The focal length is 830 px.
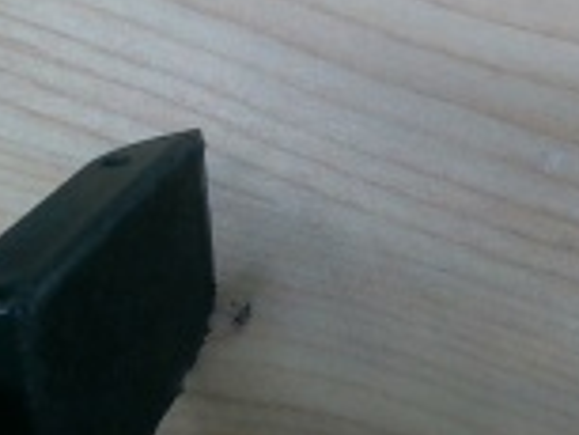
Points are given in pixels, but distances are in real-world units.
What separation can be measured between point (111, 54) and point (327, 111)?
0.111ft

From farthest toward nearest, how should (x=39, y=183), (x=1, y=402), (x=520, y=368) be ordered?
(x=39, y=183) → (x=520, y=368) → (x=1, y=402)

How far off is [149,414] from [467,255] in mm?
44

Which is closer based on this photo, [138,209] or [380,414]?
[138,209]

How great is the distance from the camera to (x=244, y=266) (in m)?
0.110

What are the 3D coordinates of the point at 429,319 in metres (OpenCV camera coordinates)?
(0.018, 0.013, 0.103)

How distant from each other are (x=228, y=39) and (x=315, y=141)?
0.022 metres

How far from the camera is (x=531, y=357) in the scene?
98 mm

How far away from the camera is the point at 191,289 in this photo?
90mm

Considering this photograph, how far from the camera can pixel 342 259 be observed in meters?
0.108

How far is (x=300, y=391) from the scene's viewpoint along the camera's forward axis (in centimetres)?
10.3

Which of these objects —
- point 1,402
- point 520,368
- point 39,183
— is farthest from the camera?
point 39,183

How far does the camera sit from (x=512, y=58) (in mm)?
114

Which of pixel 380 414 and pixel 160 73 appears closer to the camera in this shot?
pixel 380 414

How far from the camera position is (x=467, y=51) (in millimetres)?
116

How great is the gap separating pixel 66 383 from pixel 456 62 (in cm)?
7.1

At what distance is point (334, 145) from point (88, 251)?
5.0cm

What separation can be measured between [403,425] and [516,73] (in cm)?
5.1

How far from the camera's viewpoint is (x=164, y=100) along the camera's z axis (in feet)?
0.400

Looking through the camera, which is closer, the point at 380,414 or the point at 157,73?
the point at 380,414

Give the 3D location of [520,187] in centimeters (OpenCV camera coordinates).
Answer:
(3.1, -0.4, 10.7)

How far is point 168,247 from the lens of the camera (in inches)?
3.32

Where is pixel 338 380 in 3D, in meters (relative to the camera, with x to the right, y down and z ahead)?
(0.006, 0.020, 0.102)
